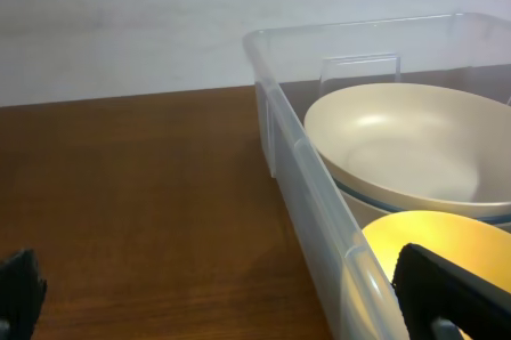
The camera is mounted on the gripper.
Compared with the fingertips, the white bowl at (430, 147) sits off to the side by 9 inches to the right.
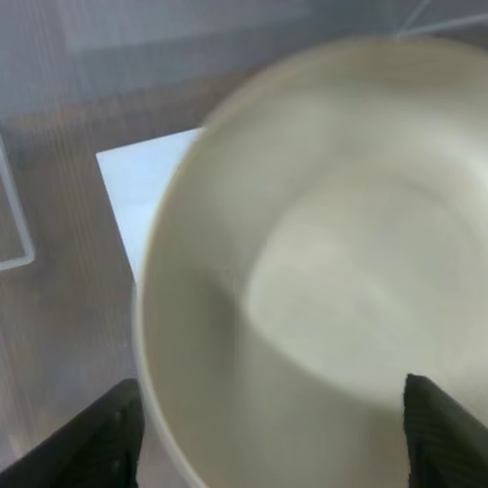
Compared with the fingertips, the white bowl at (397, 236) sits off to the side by 3 inches to the right.
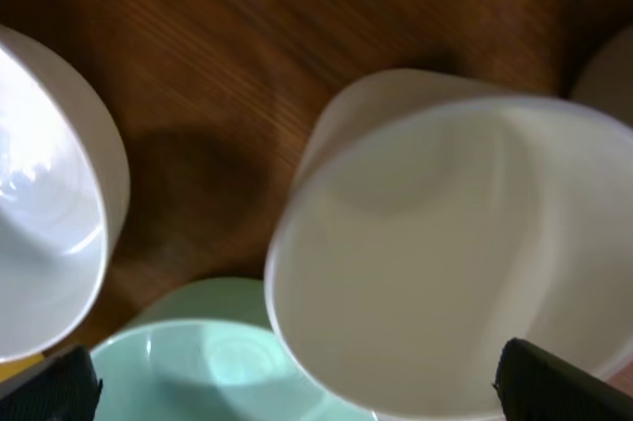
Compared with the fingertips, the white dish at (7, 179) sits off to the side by 5 inches to the left.
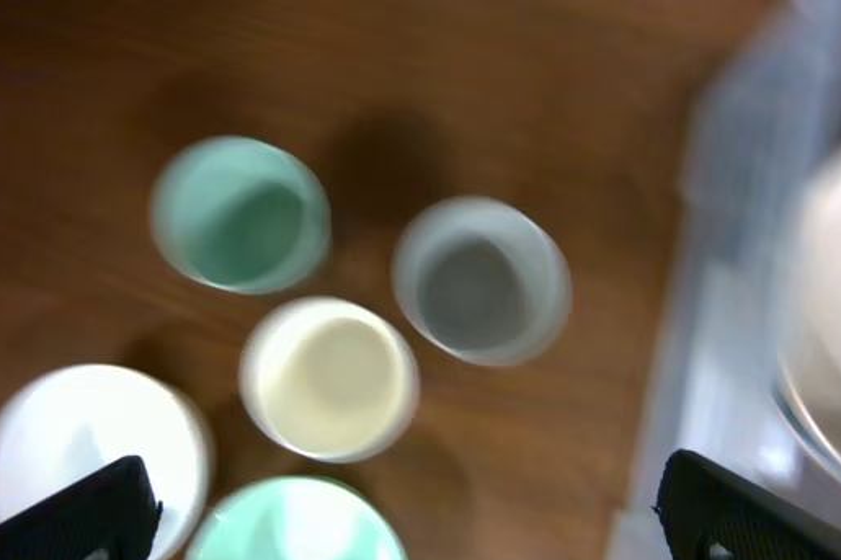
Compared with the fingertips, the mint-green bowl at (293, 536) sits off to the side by 3 inches to the left.
